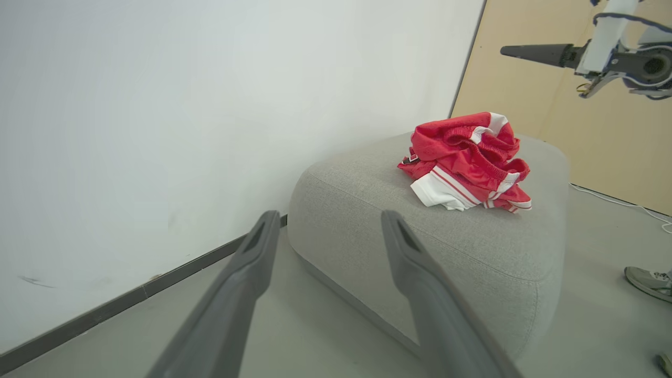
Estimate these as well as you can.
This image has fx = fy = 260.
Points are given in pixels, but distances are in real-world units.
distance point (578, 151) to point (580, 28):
0.651m
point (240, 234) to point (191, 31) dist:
0.524m
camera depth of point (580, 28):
1.171m
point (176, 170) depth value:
0.539m
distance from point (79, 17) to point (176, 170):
0.293m
